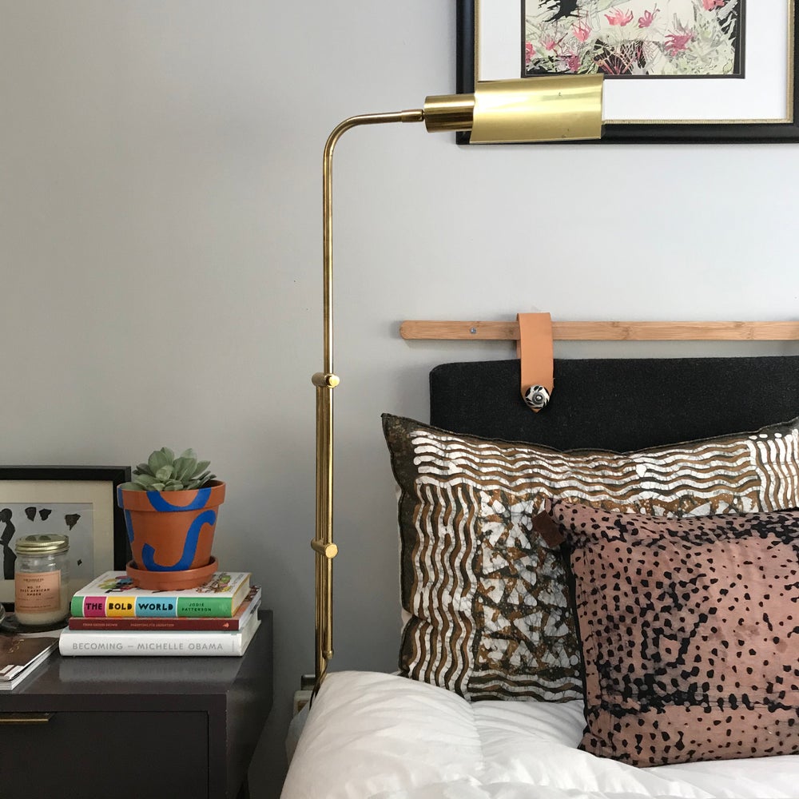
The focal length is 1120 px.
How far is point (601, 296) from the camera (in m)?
1.72
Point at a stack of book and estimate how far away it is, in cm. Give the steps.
Pixel: (162, 618)
Opposite edges: (61, 632), (256, 613)
Span in pixels = √((256 − 61)² + (632 − 613)²) = 196 px
Actual span ≈ 25.7 cm
Depth = focal length × actual span / span in pixels = 1120 × 25.7 / 196 = 146.9 cm
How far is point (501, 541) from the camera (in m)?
1.44
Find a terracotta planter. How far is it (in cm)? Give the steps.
Pixel: (171, 532)
Opposite edges: (134, 582), (212, 480)
Span in pixels = √((212 − 134)² + (582 − 480)²) = 128 px
Actual span ≈ 17.3 cm
Depth = focal length × actual span / span in pixels = 1120 × 17.3 / 128 = 151.4 cm
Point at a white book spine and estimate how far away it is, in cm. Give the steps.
Pixel: (156, 642)
Opposite edges: (58, 644), (252, 638)
Span in pixels = √((252 − 58)² + (644 − 638)²) = 194 px
Actual span ≈ 25.3 cm
Depth = focal length × actual span / span in pixels = 1120 × 25.3 / 194 = 146.1 cm
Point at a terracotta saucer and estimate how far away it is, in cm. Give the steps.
Pixel: (172, 577)
Opposite edges: (128, 576), (216, 570)
Span in pixels = √((216 − 128)² + (576 − 570)²) = 88 px
Actual span ≈ 11.9 cm
Depth = focal length × actual span / span in pixels = 1120 × 11.9 / 88 = 151.5 cm
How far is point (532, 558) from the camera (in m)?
1.44
